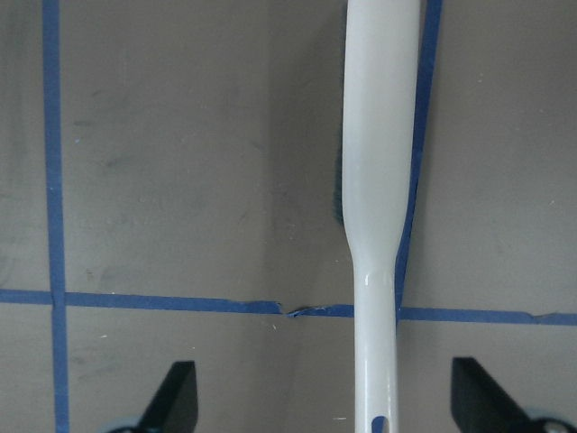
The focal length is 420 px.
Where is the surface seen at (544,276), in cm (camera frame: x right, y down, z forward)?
(18.7, 4.7, 31.0)

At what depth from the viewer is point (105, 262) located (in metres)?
0.286

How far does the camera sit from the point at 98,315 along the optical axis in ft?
0.962

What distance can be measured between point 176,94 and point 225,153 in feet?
0.159

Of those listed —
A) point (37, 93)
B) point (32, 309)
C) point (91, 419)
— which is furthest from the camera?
point (91, 419)

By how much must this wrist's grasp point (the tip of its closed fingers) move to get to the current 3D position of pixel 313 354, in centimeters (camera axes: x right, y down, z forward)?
(0.4, 4.5, 15.2)

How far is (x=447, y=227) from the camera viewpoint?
29.7 cm

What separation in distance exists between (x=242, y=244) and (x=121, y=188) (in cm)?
8.8

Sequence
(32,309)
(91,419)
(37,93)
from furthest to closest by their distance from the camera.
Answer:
(91,419)
(32,309)
(37,93)

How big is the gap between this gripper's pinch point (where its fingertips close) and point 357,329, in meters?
0.084

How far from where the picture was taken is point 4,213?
274mm

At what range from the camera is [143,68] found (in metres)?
0.261

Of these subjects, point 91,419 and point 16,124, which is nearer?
point 16,124

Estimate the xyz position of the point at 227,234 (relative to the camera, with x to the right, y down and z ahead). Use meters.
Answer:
(-0.046, 0.015, 0.288)

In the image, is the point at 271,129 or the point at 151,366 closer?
the point at 271,129

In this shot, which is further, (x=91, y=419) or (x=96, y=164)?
(x=91, y=419)

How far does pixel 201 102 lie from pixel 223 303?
5.49 inches

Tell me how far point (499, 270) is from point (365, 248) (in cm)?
13.3

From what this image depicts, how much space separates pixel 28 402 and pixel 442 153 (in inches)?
13.66

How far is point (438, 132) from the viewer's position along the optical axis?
0.281m

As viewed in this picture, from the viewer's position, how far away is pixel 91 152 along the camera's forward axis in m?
0.270

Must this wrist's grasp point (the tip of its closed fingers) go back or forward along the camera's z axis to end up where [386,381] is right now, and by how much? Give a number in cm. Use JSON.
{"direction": "forward", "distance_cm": 7.1}

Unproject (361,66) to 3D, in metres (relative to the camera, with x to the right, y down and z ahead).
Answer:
(0.036, -0.078, 0.220)

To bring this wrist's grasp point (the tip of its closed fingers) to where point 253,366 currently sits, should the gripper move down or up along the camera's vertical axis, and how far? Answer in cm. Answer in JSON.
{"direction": "down", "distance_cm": 5.4}

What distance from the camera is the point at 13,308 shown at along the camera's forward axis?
288 mm

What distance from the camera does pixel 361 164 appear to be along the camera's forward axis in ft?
0.753

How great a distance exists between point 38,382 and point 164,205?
0.164 m
